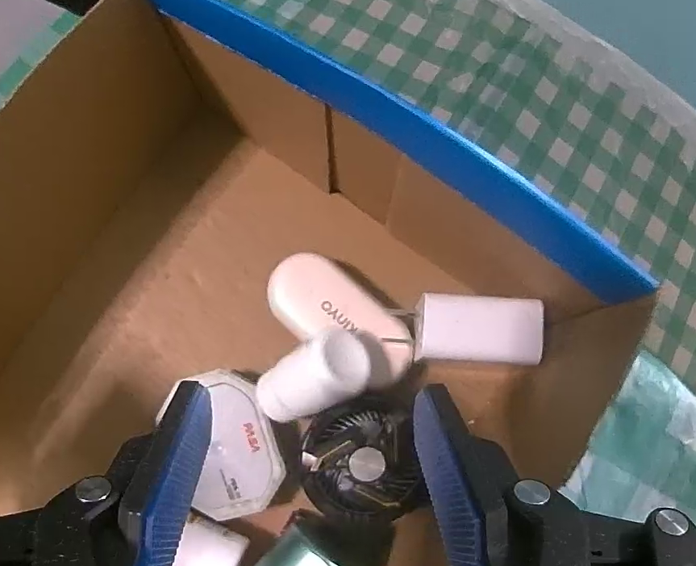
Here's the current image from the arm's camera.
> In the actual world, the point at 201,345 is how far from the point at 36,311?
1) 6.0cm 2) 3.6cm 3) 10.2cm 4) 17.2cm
3)
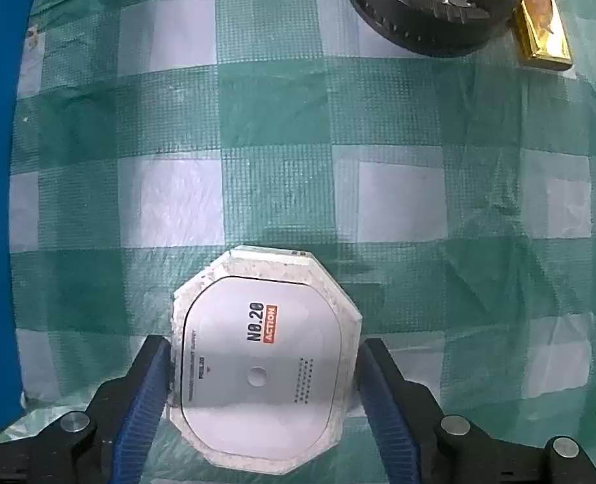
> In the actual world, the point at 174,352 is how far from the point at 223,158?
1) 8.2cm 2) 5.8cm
2)
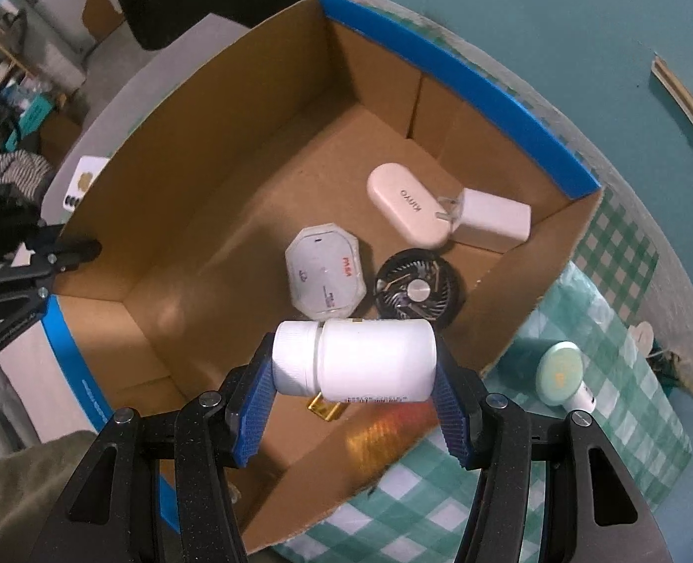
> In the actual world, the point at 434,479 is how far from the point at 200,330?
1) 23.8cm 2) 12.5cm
1)
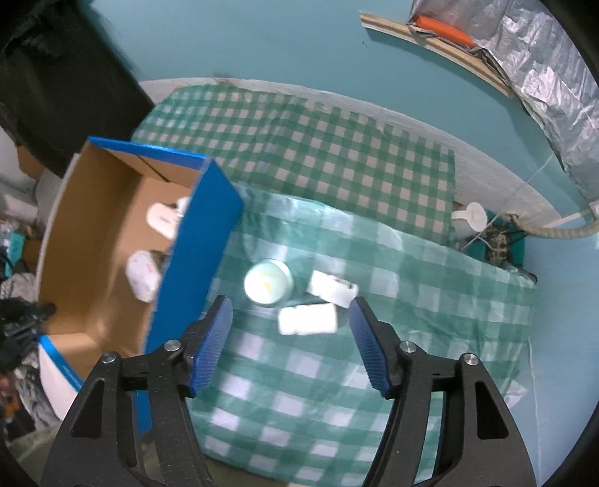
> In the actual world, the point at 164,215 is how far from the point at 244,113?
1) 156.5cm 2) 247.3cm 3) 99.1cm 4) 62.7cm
4)
